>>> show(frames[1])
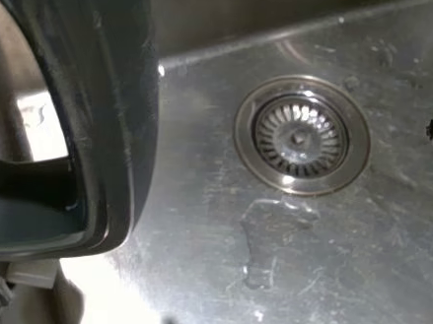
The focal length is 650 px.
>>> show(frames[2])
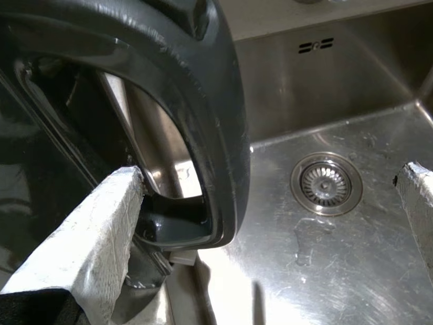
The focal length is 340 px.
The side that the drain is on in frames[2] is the right.
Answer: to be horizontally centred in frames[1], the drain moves left.
